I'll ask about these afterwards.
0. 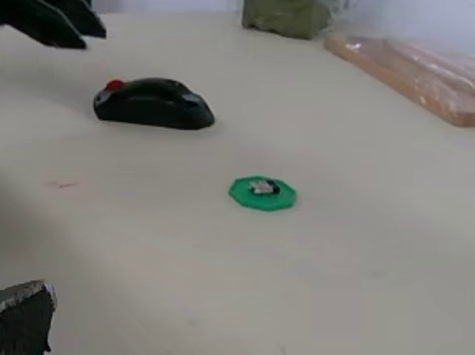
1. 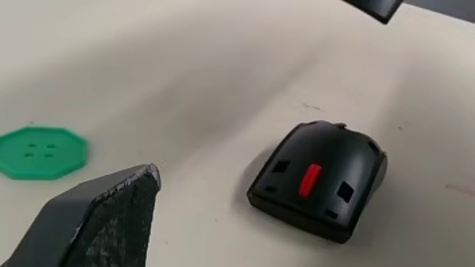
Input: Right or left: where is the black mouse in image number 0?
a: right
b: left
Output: b
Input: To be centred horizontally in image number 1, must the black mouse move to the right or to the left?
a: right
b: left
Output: b
